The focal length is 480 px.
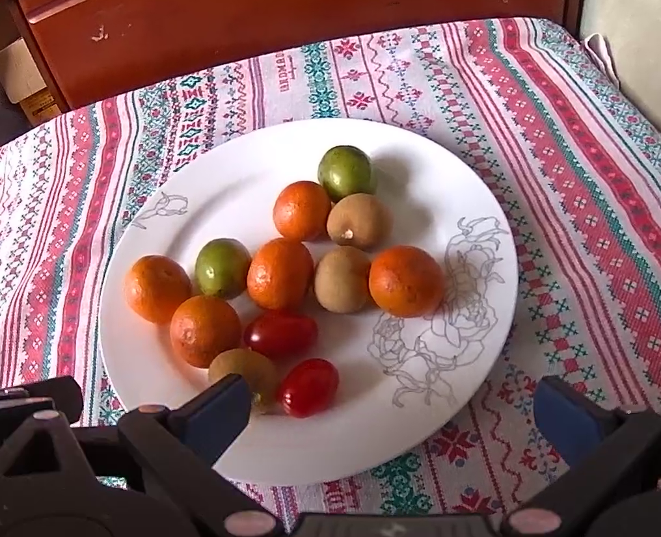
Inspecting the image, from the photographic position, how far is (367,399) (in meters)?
0.19

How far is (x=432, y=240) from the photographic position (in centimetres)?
23.0

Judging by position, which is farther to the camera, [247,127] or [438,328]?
[247,127]

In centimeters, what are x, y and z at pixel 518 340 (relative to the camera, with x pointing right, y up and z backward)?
(8.1, -3.2, -19.7)

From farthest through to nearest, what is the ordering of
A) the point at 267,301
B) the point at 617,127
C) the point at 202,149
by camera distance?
the point at 202,149, the point at 617,127, the point at 267,301

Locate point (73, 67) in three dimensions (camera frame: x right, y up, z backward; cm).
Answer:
(-21.9, 16.4, -33.7)

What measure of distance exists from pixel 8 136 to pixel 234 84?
38.7 centimetres

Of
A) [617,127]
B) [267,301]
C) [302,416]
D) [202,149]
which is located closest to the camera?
[302,416]

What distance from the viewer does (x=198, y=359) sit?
19.6 centimetres

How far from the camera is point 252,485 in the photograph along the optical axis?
0.586ft

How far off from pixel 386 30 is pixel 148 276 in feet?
0.84

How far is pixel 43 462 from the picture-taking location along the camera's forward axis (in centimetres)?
7.6

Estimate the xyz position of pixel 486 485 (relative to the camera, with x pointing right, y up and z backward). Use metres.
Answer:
(0.058, -0.084, -0.166)

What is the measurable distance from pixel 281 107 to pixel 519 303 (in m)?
0.21

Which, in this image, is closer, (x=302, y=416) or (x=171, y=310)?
(x=302, y=416)

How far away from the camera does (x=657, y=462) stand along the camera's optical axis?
0.07 metres

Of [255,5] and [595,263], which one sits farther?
[255,5]

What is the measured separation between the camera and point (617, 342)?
18.5 centimetres

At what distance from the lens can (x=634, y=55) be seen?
0.896 feet

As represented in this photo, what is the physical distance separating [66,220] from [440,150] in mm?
250

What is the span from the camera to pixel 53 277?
26.4 centimetres

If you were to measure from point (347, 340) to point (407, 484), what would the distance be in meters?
0.07

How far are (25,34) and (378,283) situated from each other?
1.185 ft
